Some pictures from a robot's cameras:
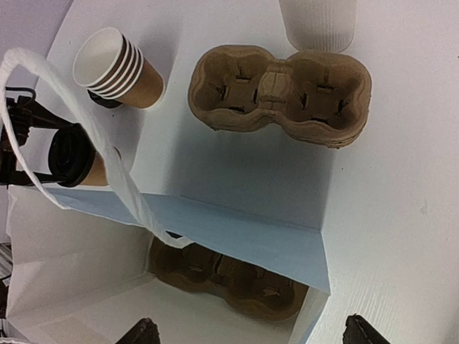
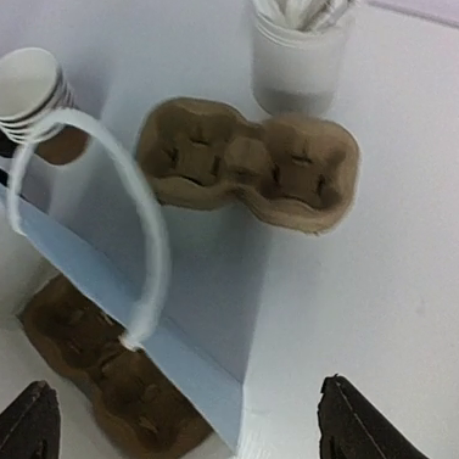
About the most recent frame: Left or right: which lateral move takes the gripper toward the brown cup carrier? left
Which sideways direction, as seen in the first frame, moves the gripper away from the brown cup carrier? left
